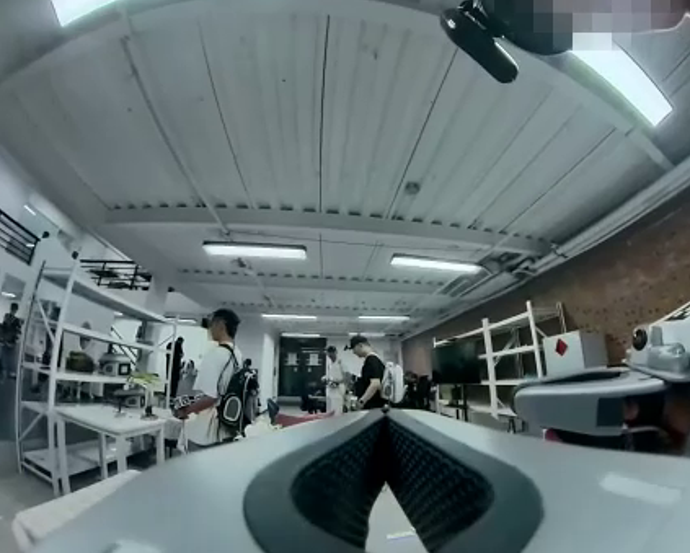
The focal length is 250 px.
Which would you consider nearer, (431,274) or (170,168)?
(170,168)

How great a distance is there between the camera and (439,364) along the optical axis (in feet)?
15.01

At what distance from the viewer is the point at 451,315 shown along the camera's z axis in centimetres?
523.8

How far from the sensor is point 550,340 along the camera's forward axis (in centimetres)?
224.8

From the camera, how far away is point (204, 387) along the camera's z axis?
145.8cm

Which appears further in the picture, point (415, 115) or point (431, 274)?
point (431, 274)

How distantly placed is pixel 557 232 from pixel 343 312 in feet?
14.61

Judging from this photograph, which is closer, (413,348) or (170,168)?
(170,168)

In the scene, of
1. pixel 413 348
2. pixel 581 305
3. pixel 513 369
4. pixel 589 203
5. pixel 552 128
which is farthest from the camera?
pixel 413 348

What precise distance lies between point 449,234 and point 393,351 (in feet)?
12.42

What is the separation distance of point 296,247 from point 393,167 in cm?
138.7

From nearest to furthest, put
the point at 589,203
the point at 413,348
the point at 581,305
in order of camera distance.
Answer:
the point at 589,203 < the point at 581,305 < the point at 413,348

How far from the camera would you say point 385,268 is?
4190 millimetres

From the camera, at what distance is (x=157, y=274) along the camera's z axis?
3.79 metres

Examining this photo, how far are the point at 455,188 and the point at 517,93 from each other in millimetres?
1098

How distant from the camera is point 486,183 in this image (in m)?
2.14

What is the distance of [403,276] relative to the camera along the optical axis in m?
4.50

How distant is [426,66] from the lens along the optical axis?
124.3 centimetres

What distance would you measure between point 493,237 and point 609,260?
61.92 inches

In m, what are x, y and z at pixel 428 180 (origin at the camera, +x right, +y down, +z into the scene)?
(0.783, -0.948, 2.212)

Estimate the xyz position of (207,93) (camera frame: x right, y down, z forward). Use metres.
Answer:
(-1.012, -1.296, 1.465)

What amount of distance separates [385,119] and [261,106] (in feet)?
2.99

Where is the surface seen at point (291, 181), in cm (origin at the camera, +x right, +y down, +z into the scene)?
(-53.7, -92.2, 234.9)
